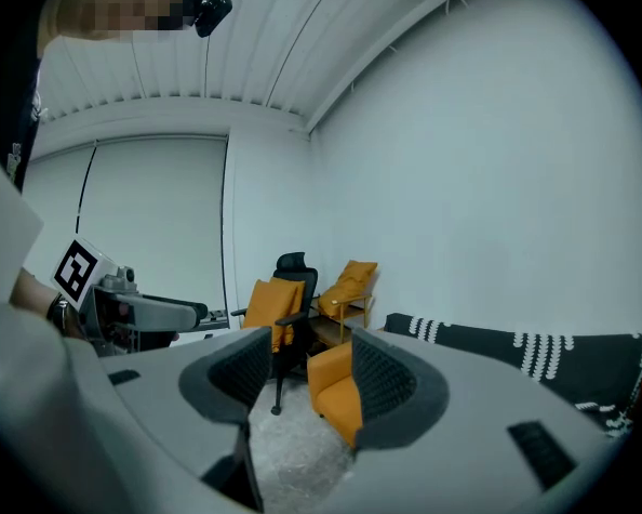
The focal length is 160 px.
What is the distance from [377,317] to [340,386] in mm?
610

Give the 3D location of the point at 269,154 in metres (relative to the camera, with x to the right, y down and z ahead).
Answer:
(-0.548, -1.113, 1.532)

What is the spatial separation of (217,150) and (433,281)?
2.286 m

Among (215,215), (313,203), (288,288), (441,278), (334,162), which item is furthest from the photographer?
(313,203)

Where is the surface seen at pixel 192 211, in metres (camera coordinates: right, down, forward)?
(-1.239, -0.433, 1.289)

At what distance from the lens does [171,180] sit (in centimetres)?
117.1

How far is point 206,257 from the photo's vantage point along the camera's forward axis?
4.394 feet

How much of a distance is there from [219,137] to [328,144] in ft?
4.125

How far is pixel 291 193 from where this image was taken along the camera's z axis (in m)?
1.629

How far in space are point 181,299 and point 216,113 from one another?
6.381 ft

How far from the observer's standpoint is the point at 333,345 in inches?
43.19

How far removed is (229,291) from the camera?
4.262 feet

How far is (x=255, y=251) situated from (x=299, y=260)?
44.1cm

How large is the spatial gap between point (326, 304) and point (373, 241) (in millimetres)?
586

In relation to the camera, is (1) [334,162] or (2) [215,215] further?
(1) [334,162]

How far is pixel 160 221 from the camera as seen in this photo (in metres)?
1.131

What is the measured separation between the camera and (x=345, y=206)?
1463 mm

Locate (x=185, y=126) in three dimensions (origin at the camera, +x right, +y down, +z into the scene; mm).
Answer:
(-1438, -1396, 1108)

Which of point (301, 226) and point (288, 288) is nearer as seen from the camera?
point (288, 288)

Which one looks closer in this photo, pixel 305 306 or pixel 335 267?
pixel 305 306

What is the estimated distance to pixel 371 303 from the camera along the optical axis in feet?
4.163

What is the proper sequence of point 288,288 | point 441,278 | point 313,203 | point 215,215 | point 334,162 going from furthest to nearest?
1. point 313,203
2. point 334,162
3. point 215,215
4. point 288,288
5. point 441,278

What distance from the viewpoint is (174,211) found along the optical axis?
1.200 meters
